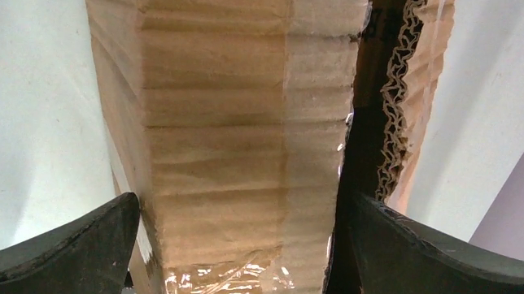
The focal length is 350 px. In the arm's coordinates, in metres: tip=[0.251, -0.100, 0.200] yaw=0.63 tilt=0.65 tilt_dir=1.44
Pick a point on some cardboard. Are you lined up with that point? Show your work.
Cardboard: at (232, 97)
Going straight down, the gripper lands at: (242, 198)
Gap right in the image ≈ -0.010 m
Gap up in the image ≈ 0.048 m
Image right, in the arm's axes = (cos(yaw), sin(yaw)) = (cos(0.63), sin(0.63)) = (0.808, 0.589)
Image up, in the arm's axes = (-sin(yaw), cos(yaw)) = (-0.589, 0.808)
Move = gap right * image right + gap up * image up = -0.010 * (0.808, 0.589) + 0.048 * (-0.589, 0.808) = (-0.036, 0.033) m
New position = tip + move = (0.251, -0.100) + (-0.036, 0.033) = (0.215, -0.067) m
Length of the move = sqrt((-0.036)^2 + 0.033^2) = 0.049 m
Lined up (within 0.02 m)? 0.049 >= 0.02, so no
